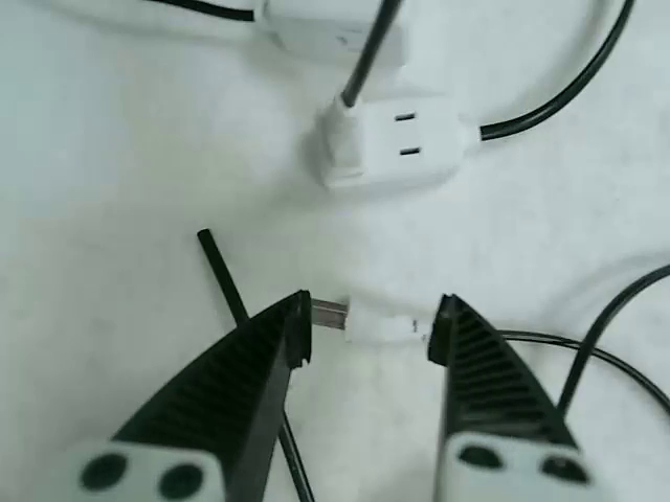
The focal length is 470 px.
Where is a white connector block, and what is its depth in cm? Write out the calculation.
Location: (408, 141)
Edges: (398, 99), (400, 188)
Span in the image = sqrt((400 - 398)**2 + (188 - 99)**2) = 89 px
Actual span ~ 3.2 cm
Distance = focal length * actual span / span in the image = 470 * 3.2 / 89 = 16.9 cm
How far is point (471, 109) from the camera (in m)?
0.182
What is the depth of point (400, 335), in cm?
17.9
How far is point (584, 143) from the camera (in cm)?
17.6
